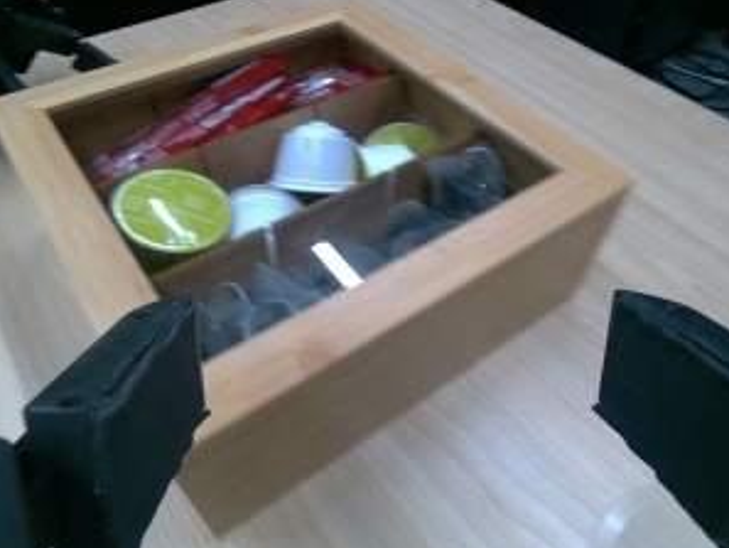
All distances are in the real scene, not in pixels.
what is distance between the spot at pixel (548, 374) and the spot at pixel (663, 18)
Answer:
65.8 inches
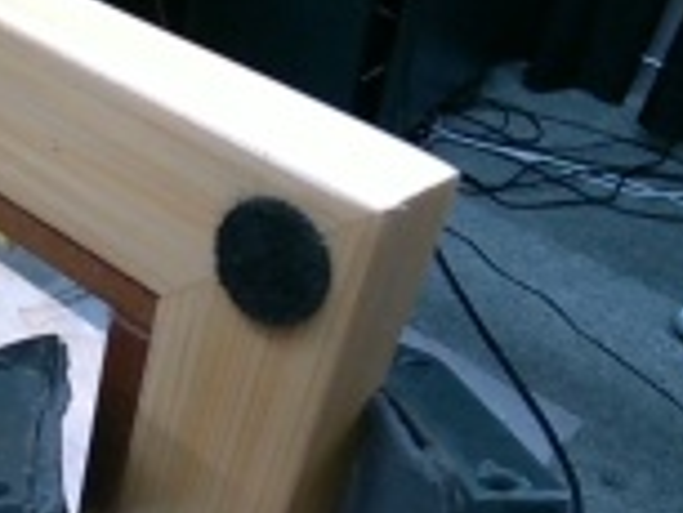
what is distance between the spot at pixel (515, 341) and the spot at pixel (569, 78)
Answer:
32.1 inches
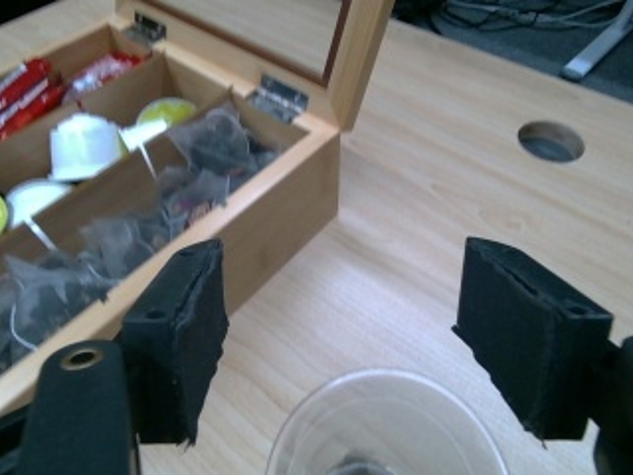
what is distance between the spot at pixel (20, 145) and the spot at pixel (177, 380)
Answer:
10.0 inches
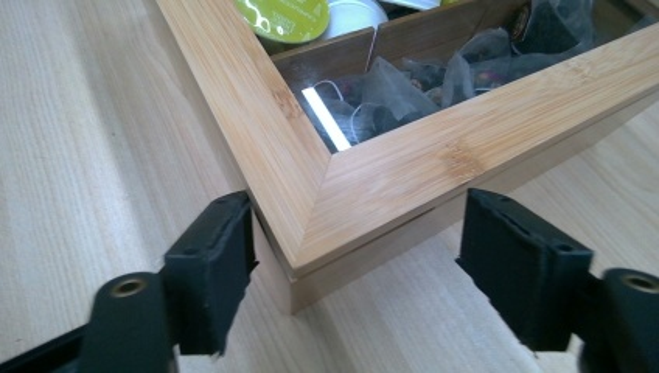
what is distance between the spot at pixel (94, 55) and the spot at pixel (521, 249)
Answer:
10.2 inches
